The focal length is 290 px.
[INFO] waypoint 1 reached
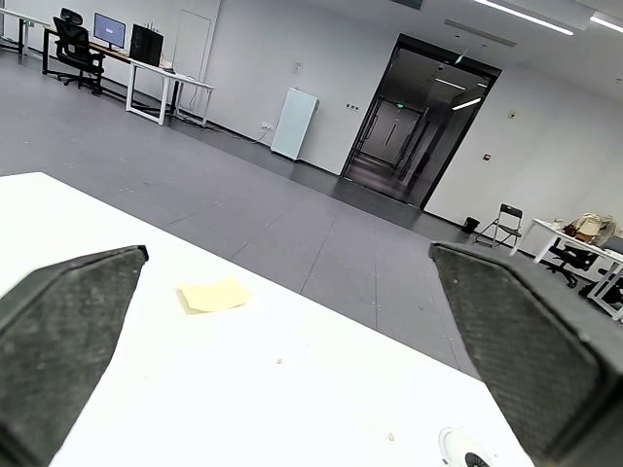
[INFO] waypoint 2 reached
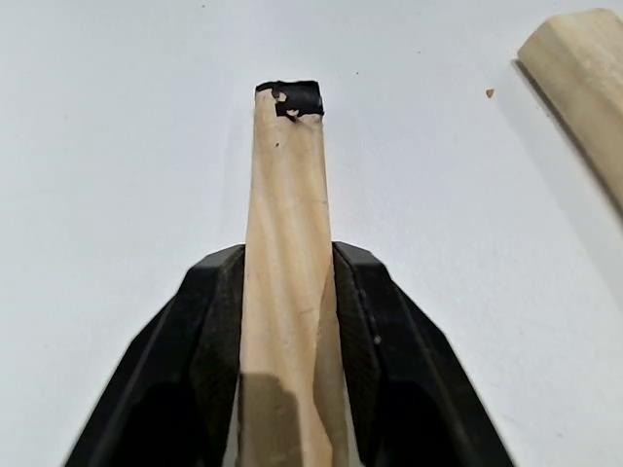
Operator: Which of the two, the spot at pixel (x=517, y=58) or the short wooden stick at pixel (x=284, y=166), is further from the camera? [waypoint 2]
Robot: The spot at pixel (x=517, y=58)
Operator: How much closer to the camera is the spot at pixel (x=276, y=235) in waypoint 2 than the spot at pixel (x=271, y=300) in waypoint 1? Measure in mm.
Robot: 314 mm
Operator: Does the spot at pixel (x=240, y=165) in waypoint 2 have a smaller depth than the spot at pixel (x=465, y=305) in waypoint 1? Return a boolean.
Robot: False
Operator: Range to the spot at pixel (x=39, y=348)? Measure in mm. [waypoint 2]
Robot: Roughly 88 mm
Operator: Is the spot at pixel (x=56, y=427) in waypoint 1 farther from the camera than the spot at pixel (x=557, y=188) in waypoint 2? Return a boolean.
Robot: False
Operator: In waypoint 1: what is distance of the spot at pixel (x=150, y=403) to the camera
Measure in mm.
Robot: Roughly 242 mm
